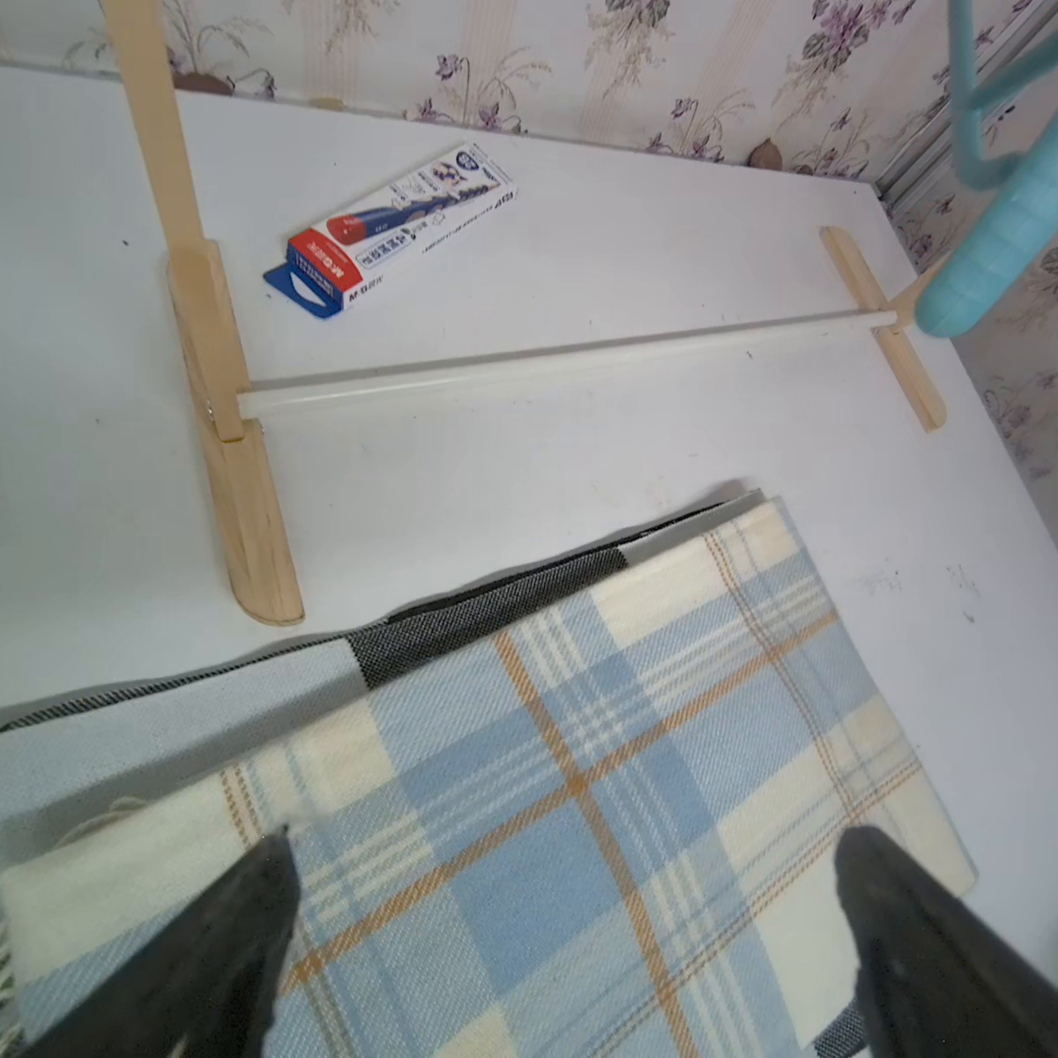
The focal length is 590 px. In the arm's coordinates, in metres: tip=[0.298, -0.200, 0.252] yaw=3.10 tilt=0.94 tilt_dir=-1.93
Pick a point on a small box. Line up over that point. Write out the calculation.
Small box: pixel (341, 255)
Going straight down, the gripper lands at: (391, 817)
Error right in the image ≈ -0.066 m
Error up in the image ≈ 0.306 m
Image right, in the arm's axes = (cos(yaw), sin(yaw)) = (cos(3.10), sin(3.10)) = (-0.999, 0.042)
Image up, in the arm's axes = (-sin(yaw), cos(yaw)) = (-0.042, -0.999)
Move = error right × image right + error up × image up = -0.066 × (-0.999, 0.042) + 0.306 × (-0.042, -0.999) = (0.053, -0.308) m
New position = tip + move = (0.298, -0.200) + (0.053, -0.308) = (0.351, -0.508) m
Distance to move = √(0.053² + (-0.308)²) = 0.313 m
Lined up before moving (within 0.02 m)? 0.313 ≥ 0.02, so no
